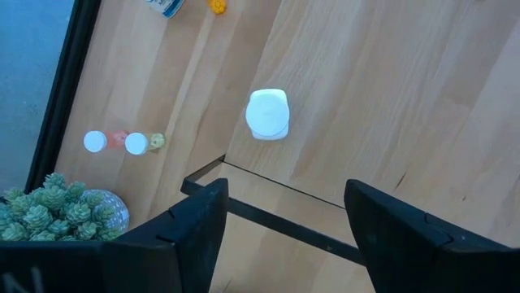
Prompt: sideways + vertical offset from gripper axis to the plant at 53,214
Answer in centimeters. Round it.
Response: 25 cm to the left; 12 cm down

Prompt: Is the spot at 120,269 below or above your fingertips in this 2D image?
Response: below

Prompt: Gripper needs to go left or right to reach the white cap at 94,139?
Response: left

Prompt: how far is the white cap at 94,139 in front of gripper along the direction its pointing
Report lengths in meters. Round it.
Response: about 0.21 m

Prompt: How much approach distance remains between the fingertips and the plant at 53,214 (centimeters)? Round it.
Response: about 16 cm

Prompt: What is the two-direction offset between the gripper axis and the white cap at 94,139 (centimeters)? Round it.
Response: 22 cm to the left; 4 cm down

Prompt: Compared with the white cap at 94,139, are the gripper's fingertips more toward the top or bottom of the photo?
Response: bottom

